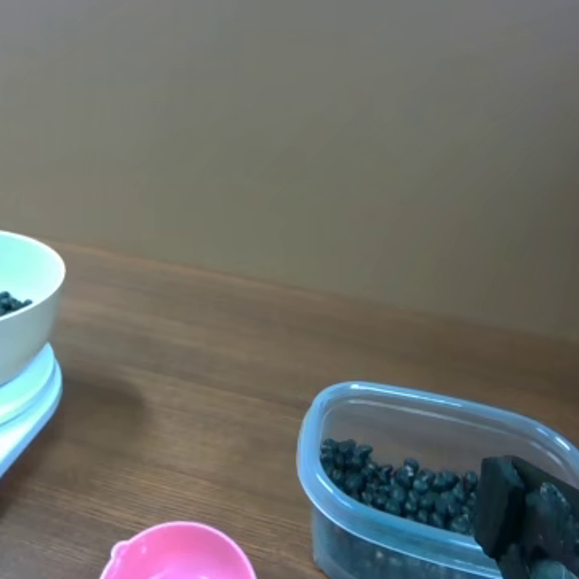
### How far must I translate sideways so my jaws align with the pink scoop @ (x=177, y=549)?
left 3.1cm

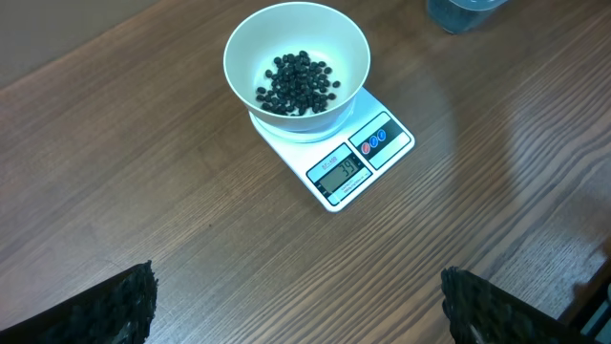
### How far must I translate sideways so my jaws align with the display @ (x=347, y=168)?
right 5.2cm

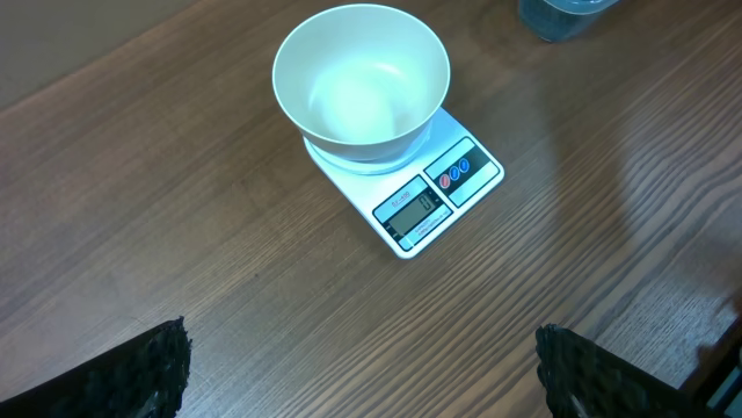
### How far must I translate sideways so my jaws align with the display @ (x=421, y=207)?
right 5.2cm

